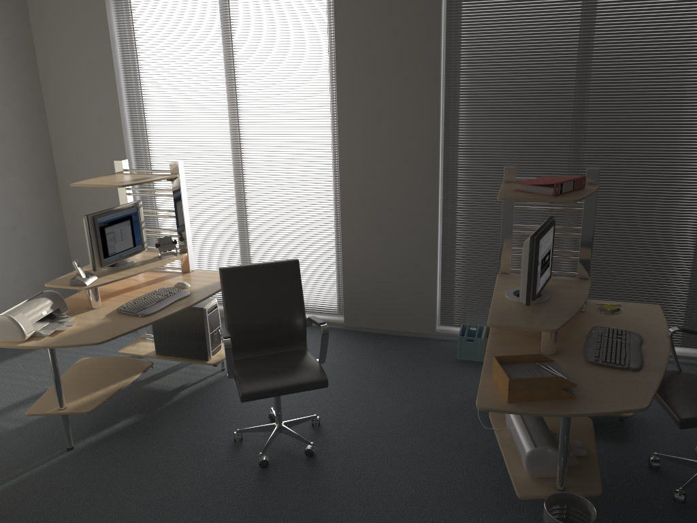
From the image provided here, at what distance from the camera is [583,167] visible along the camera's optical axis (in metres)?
4.38

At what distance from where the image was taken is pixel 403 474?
335 centimetres

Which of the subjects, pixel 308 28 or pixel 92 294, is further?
pixel 308 28

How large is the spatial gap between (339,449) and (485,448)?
860 mm

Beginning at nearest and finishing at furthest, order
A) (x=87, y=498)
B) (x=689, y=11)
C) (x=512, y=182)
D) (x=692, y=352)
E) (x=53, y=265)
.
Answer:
(x=87, y=498)
(x=512, y=182)
(x=689, y=11)
(x=692, y=352)
(x=53, y=265)

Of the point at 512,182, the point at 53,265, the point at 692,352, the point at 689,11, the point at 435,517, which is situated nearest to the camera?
the point at 435,517

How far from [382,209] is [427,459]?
2088mm

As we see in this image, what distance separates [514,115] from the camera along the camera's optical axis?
4.42 meters

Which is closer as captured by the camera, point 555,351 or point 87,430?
point 555,351

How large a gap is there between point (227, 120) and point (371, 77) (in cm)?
140

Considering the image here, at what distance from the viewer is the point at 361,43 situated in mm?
4518

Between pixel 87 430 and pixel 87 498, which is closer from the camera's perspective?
pixel 87 498

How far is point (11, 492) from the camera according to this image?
3298 mm

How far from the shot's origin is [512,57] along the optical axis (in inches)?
170

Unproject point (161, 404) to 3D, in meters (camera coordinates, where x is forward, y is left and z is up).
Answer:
(4.13, 1.28, -0.98)

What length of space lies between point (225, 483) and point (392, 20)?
3.33 m

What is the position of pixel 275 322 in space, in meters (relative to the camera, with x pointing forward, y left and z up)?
(3.65, 0.44, -0.37)

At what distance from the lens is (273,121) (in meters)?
4.97

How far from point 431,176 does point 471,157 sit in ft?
1.07

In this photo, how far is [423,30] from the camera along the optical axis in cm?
436

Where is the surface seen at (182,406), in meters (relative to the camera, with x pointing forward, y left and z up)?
(4.10, 1.13, -0.99)

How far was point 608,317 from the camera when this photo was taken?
11.6ft

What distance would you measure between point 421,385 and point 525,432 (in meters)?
1.37
